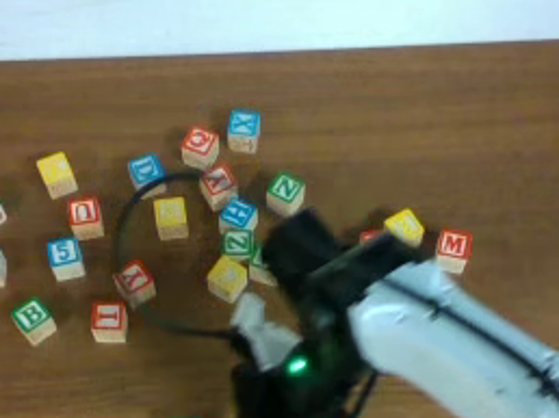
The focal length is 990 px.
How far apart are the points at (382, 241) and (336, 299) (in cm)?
5.1
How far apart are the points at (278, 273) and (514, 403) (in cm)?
28.3
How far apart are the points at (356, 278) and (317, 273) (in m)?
0.035
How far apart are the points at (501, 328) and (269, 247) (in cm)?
24.4
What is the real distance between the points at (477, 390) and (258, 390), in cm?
24.8
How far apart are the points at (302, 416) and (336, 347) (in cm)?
10.1
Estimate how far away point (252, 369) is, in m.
0.788
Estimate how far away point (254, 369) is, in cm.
78.9
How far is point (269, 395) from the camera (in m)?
0.778
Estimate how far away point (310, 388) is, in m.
0.758
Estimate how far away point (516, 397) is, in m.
0.527
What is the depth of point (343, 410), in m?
0.823
